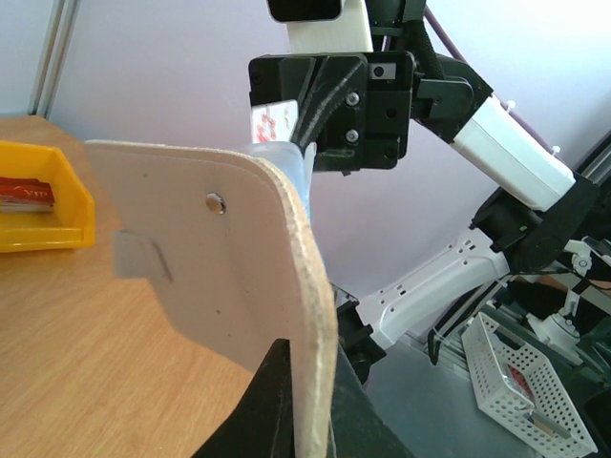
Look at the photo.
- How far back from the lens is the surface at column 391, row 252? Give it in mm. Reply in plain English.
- From the viewpoint of this photo, the surface at column 391, row 252 is 802 millimeters away.
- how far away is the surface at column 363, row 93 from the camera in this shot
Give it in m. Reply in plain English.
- In camera coordinates, the surface at column 363, row 93 has a depth of 0.204 meters.
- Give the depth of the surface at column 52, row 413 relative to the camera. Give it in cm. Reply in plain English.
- Relative to the camera, the surface at column 52, row 413 sits at a depth of 36.4 centimeters.
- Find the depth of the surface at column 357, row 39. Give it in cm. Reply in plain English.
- The surface at column 357, row 39 sits 21.6 centimeters from the camera.
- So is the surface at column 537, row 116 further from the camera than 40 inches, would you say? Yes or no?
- No
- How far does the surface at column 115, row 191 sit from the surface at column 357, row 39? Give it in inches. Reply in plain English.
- In the real scene, the surface at column 357, row 39 and the surface at column 115, row 191 are separated by 6.2 inches, point to point.
